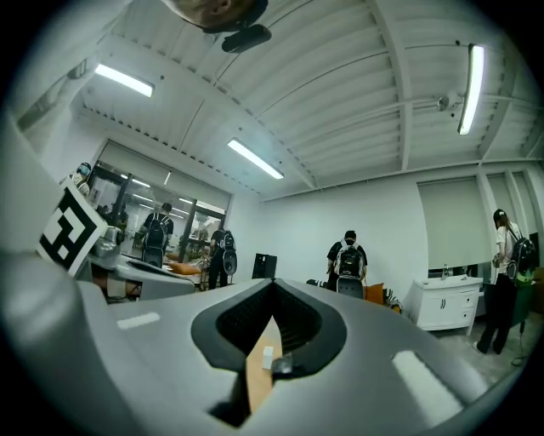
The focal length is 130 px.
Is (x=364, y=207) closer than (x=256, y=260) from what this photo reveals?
Yes

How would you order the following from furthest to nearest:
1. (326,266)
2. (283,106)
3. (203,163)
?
(203,163) > (326,266) > (283,106)

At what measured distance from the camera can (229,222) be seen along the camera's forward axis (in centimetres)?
331.5

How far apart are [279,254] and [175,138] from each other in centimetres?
343.3

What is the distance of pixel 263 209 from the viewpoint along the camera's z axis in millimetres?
4031

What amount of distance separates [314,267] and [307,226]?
3.023 ft

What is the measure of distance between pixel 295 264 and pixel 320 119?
2.72 metres

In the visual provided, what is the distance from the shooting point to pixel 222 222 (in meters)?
3.40

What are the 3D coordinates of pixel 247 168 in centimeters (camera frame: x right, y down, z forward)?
(-60.9, -112.1, 278.5)

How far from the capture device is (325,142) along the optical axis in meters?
1.79

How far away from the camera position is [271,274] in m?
2.96

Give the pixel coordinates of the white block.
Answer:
[267,357]

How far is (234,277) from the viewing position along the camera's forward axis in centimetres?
324.1

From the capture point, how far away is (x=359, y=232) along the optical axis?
2103 millimetres

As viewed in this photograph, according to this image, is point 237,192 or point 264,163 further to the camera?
point 237,192

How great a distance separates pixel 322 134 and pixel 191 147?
2.49 metres

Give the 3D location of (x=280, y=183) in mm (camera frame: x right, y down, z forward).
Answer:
(139, -877, 3247)

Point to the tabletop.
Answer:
(257, 383)

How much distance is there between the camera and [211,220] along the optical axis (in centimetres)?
318.7

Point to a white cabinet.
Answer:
(446,312)
